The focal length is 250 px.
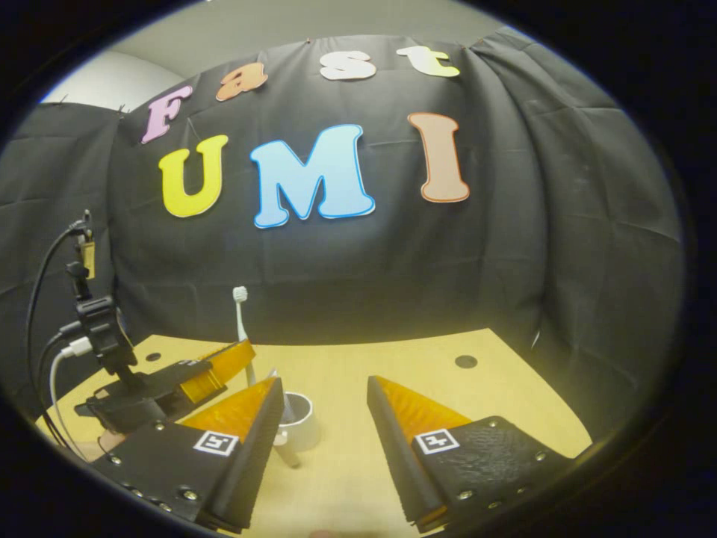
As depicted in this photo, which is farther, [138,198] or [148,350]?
[138,198]

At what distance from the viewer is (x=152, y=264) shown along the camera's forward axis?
65.2 centimetres

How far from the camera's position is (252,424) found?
77 millimetres

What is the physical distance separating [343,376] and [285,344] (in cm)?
29.4

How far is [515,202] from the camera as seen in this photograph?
58.8 centimetres

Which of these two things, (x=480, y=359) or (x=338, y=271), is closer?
(x=480, y=359)

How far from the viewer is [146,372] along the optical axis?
0.374 meters

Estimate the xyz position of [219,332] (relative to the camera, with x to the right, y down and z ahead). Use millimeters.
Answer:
(-464, 245, 686)

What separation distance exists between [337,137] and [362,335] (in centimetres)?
65.3

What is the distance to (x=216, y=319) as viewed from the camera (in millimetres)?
682

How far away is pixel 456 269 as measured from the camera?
642 millimetres

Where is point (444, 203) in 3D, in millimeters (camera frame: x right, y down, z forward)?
(238, -200, 603)

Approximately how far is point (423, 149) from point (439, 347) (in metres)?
0.590

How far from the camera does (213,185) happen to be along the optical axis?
0.651 meters

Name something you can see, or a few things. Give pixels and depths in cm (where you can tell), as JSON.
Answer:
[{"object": "white cup", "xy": [299, 424], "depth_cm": 23.4}, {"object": "toothbrush", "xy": [240, 310]}, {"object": "wooden desktop", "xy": [506, 403], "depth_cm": 30.0}]

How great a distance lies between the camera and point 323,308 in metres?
0.662

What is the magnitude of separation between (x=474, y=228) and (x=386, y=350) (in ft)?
1.450
